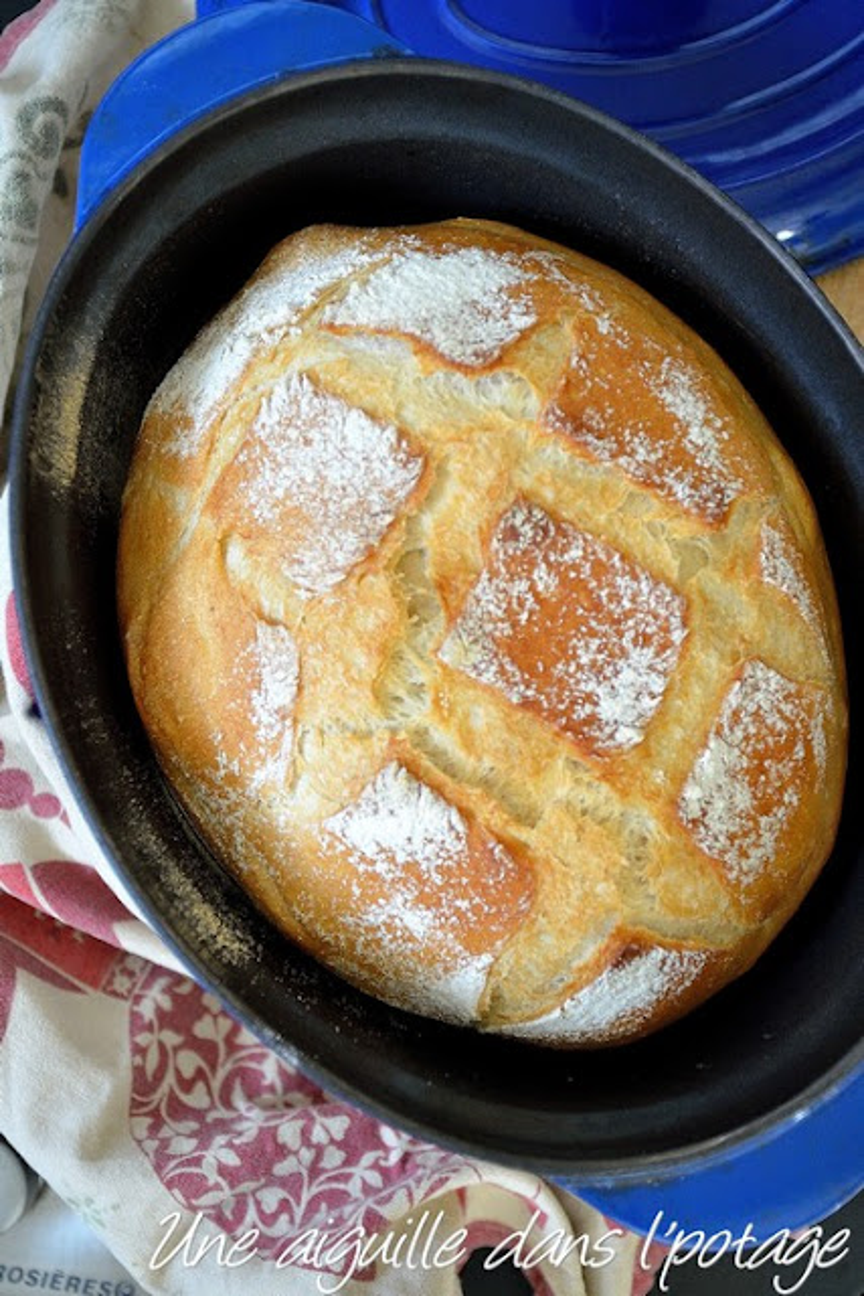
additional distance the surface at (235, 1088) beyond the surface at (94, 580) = 12.9 centimetres
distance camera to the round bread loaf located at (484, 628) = 51.6 centimetres
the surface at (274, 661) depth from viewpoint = 52.3 centimetres
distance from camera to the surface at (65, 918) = 67.1 centimetres
